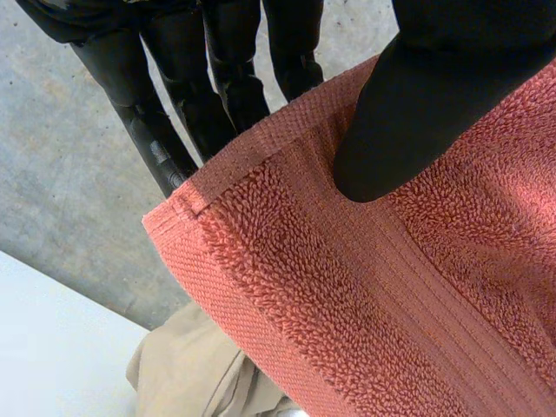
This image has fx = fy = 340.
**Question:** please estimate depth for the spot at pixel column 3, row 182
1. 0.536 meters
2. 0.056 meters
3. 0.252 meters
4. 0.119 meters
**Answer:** 1. 0.536 meters

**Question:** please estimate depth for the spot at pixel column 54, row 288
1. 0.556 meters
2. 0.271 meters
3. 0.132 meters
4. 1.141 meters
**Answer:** 1. 0.556 meters

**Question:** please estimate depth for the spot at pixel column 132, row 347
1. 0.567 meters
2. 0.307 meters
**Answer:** 1. 0.567 meters

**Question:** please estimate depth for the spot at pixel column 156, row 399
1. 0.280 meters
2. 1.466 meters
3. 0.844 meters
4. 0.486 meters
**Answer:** 1. 0.280 meters

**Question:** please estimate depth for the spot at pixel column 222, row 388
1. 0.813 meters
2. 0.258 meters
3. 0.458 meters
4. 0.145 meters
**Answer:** 2. 0.258 meters

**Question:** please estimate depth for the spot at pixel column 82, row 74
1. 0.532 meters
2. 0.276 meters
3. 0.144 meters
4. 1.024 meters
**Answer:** 1. 0.532 meters

